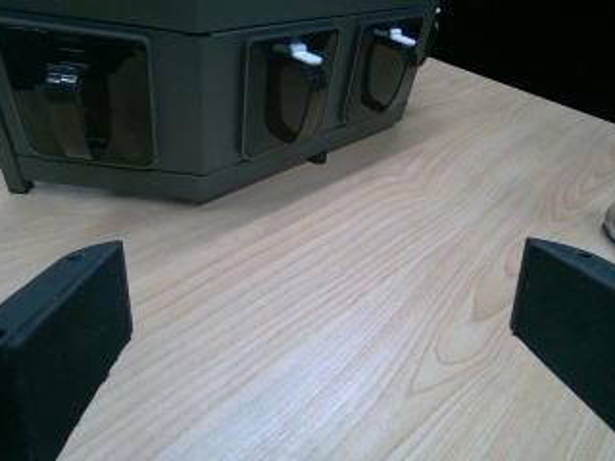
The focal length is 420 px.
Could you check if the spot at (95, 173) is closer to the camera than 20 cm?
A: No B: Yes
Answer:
A
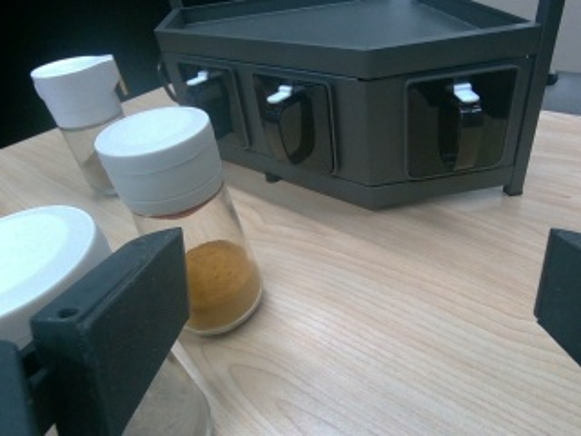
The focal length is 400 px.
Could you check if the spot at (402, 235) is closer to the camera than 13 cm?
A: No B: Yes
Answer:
A
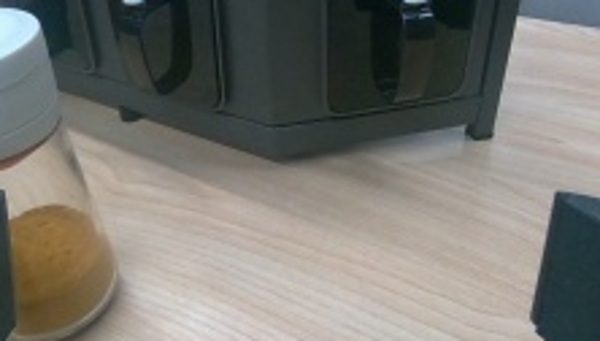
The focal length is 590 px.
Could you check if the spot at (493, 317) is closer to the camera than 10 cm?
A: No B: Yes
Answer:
A
